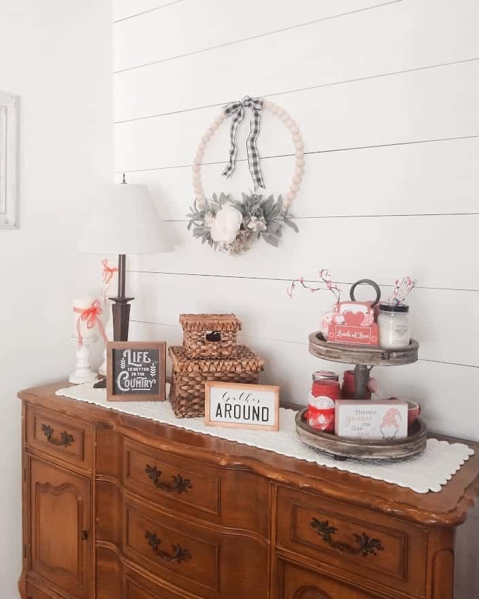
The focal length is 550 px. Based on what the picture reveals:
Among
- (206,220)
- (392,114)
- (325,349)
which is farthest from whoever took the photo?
(206,220)

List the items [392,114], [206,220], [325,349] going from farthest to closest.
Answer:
[206,220] → [392,114] → [325,349]

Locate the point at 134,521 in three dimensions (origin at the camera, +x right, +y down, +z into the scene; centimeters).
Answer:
(-30, 63, 156)

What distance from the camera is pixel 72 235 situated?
6.89ft

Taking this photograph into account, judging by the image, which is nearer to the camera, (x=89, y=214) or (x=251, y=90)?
(x=251, y=90)

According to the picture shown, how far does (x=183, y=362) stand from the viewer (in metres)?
1.60

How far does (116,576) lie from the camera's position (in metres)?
1.65

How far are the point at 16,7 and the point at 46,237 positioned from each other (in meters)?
0.79

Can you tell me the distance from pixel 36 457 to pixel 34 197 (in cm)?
91

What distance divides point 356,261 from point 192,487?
0.80 metres

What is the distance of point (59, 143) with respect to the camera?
2051 mm

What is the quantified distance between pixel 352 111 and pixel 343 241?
1.26 ft

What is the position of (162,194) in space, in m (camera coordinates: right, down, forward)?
(-0.30, -0.41, 2.10)

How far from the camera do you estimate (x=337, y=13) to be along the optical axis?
1640 mm

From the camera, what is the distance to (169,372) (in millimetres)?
2121

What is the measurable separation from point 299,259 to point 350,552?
2.95 ft

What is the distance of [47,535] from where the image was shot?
6.06 feet

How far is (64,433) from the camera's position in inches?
68.7

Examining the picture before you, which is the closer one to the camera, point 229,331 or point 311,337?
point 311,337

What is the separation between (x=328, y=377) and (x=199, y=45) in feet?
4.23

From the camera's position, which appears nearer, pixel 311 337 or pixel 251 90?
pixel 311 337

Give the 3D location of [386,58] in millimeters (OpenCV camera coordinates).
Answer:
(418, -686, 1556)

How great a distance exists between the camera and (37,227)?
1.98 m
